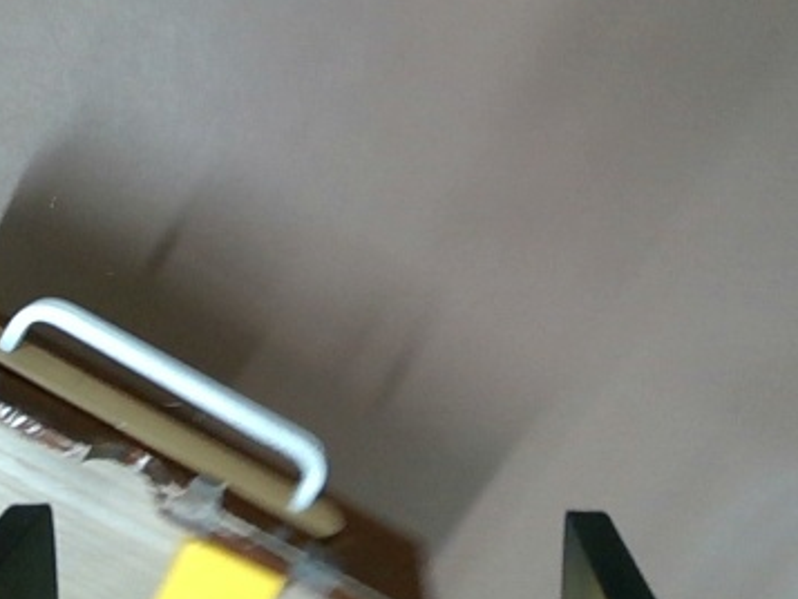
### When the handle is moved to the yellow block located at 217,595, does it go right or left in the photo?
Right.

### Relative to the handle, is the yellow block located at 217,595 up or down in the image?
Down.

### Will the fingertips stop short of the yellow block located at 217,595 if the gripper is pushed forward 13 inches?
No.

